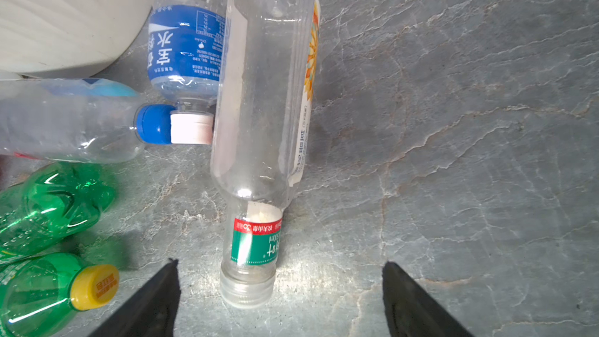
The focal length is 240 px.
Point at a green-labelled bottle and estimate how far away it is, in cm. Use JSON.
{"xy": [15, 302], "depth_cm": 18.4}
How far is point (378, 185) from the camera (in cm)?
18.5
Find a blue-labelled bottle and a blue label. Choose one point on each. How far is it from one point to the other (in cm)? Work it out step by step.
Blue-labelled bottle: at (81, 120), depth ≈ 17.3 cm
Blue label: at (186, 30), depth ≈ 16.0 cm
Offset across the image ≈ 10.0 cm
Depth offset = 17.3 - 16.0 = 1.3 cm
Total distance = sqrt(offset across the image^2 + depth offset^2) = sqrt(10.0^2 + 1.3^2) = 10.1 cm
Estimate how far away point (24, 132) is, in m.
0.183
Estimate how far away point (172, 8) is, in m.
0.161
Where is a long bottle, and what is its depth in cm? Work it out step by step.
Location: (263, 111)
Edges: (215, 133), (306, 143)
Size in pixels = sqrt((306 - 215)^2 + (143 - 133)^2) = 92 px
Real size ≈ 6.0 cm
Distance from the camera = focal length * real size / size in pixels = 240 * 6.0 / 92 = 15.7 cm
